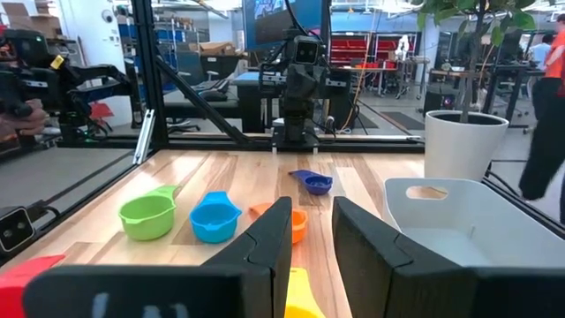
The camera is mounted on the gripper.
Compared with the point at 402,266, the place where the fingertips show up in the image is higher.
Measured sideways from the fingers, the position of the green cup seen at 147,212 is 0.22 m left.
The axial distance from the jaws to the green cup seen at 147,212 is 0.27 m.
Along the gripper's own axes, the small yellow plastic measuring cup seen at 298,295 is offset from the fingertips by 0.00 m left, 0.14 m down and 0.10 m forward.
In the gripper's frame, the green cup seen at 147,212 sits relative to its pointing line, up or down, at 0.16 m down.
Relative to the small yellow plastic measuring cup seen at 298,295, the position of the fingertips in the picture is higher.
